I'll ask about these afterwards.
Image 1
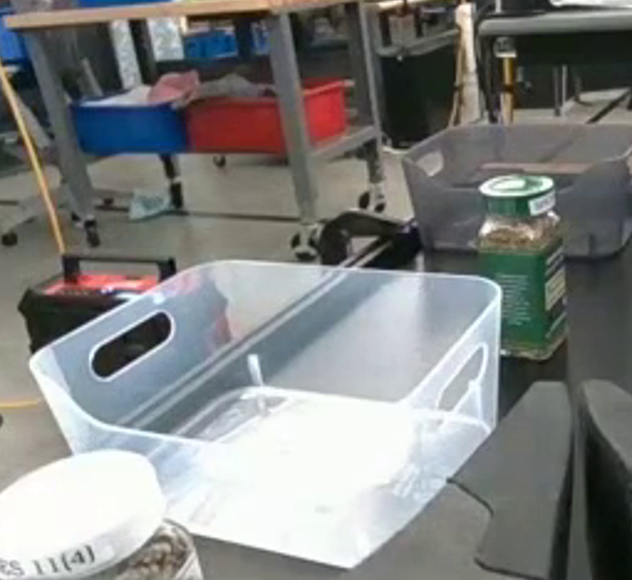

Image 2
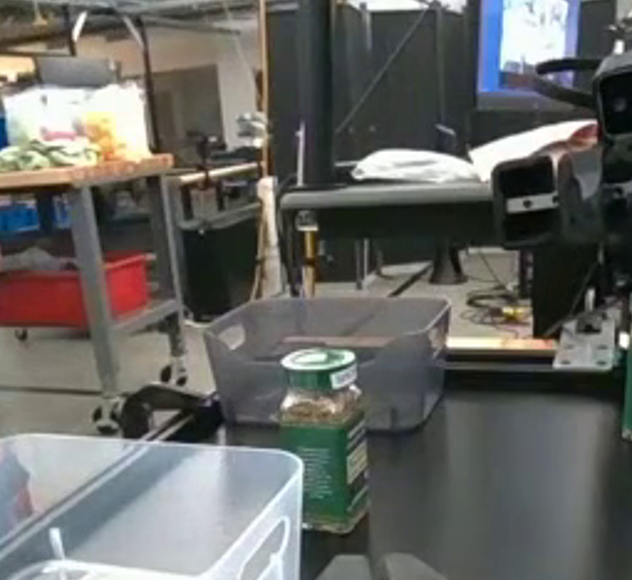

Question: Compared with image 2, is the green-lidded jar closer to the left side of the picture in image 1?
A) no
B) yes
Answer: A

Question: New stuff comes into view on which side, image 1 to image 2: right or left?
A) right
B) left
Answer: A

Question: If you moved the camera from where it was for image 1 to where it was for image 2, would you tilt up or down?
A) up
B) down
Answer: A

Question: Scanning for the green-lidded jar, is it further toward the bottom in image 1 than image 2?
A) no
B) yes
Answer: A

